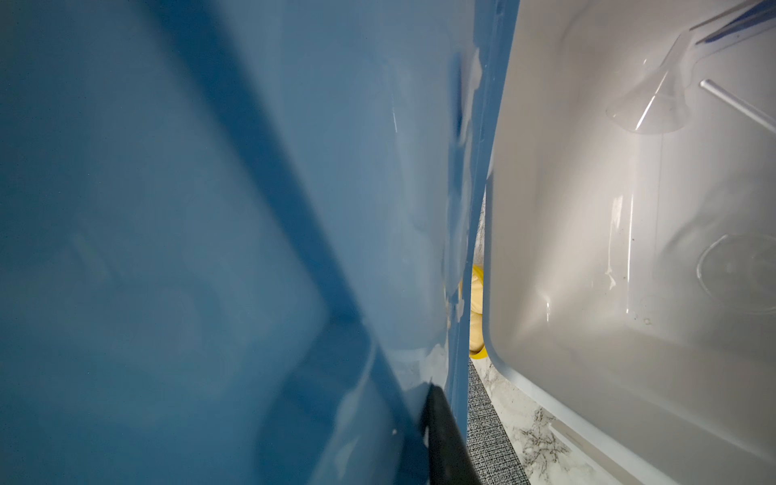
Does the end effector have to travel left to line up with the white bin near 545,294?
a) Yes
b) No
b)
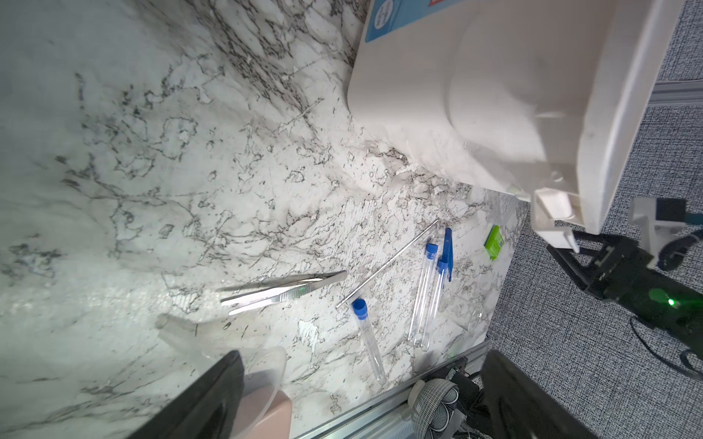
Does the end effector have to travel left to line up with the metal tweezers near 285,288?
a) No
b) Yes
b)
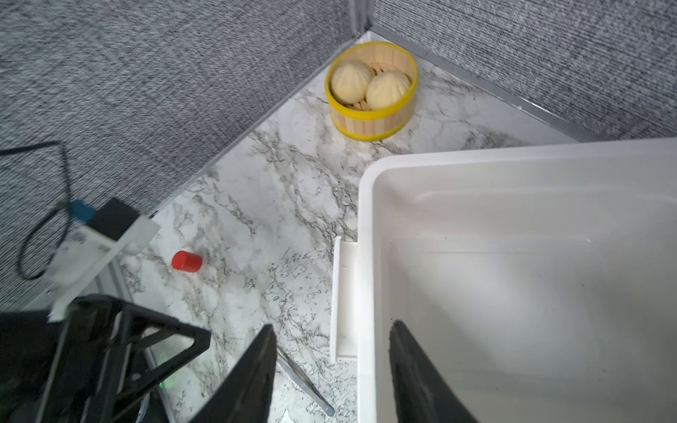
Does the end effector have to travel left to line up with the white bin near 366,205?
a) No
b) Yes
a)
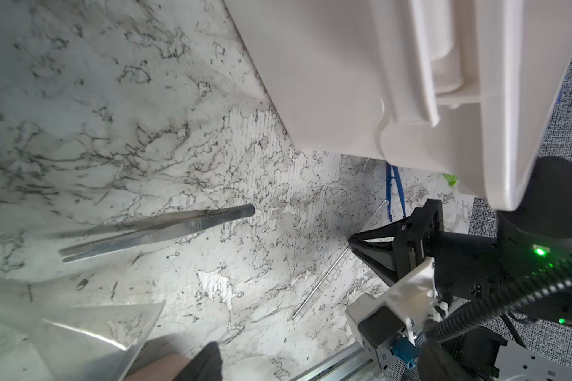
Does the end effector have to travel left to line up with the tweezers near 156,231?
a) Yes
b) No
a)
